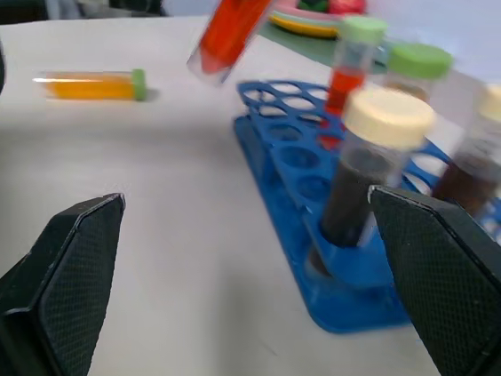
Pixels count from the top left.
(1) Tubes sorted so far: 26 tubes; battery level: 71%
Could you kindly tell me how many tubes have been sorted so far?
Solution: 26 tubes
(2) Wider than 50 mm? I mean the orange-yellow tube @ [91, 86]. Answer in JSON.
Solution: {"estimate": false}
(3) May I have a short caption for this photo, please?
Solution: Robot gripper near capped tubes and a rack
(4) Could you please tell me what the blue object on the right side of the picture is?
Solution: It is a blue plastic rack with round holes for holding tubes.
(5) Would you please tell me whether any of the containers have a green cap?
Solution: Yes, some do.
(6) How long is the orange-yellow tube @ [91, 86], as best you can tell? (in mm) Answer in JSON.
Solution: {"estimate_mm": 112}
